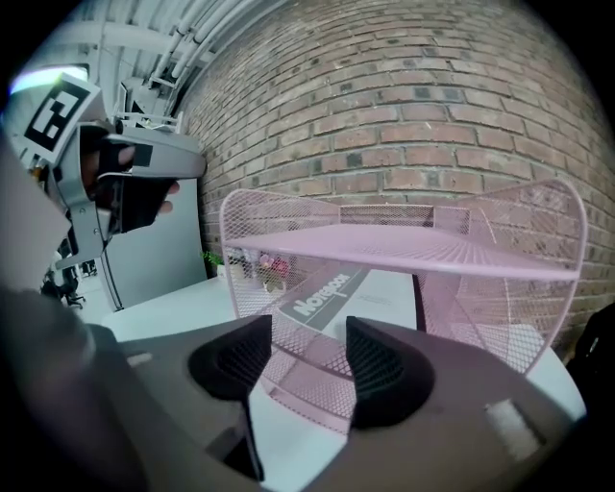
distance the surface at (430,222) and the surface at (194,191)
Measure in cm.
99.5 cm
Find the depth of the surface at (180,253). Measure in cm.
61.2 cm
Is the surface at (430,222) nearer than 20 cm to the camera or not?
No
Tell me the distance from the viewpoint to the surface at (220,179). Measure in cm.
63.3 cm
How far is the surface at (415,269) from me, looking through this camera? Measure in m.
0.048 m
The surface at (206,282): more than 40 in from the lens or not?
No
